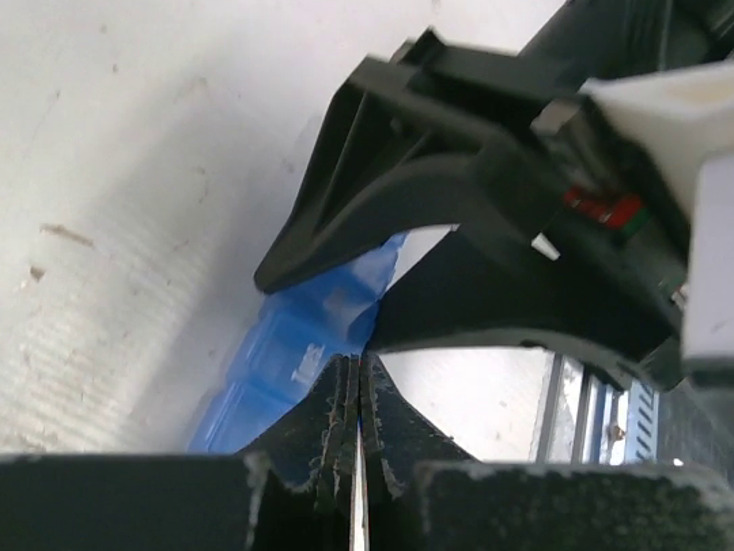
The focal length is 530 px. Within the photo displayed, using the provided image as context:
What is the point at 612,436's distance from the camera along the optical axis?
333mm

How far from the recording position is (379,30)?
312 millimetres

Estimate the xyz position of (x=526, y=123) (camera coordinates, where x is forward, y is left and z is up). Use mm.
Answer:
(126, -37, 35)

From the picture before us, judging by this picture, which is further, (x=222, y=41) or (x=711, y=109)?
(x=222, y=41)

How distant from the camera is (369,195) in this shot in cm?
13.6

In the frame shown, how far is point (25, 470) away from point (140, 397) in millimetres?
148

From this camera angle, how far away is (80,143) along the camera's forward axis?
183 millimetres

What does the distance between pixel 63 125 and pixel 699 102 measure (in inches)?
7.28

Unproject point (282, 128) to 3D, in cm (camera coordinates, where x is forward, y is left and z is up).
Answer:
(24.2, 3.8, 6.6)

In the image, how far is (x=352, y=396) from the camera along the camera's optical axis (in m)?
0.107

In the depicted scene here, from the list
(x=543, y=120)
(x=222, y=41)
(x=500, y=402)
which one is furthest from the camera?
(x=500, y=402)

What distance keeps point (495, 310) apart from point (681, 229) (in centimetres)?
6.8

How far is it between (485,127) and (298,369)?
10.9 centimetres

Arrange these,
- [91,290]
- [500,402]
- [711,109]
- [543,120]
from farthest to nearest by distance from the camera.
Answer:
[500,402] > [91,290] > [543,120] > [711,109]

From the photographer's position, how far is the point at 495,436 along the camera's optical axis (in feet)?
0.871

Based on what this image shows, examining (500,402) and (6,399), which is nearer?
(6,399)

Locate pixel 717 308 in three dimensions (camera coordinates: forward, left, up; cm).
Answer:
(6.9, -4.5, -0.4)

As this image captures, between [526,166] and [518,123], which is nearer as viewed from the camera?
[526,166]

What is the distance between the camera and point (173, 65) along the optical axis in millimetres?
217

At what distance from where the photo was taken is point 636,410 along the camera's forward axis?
1.188 feet

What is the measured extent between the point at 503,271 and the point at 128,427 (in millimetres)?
132

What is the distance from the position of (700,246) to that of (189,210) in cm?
17.1

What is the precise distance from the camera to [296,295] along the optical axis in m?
0.191
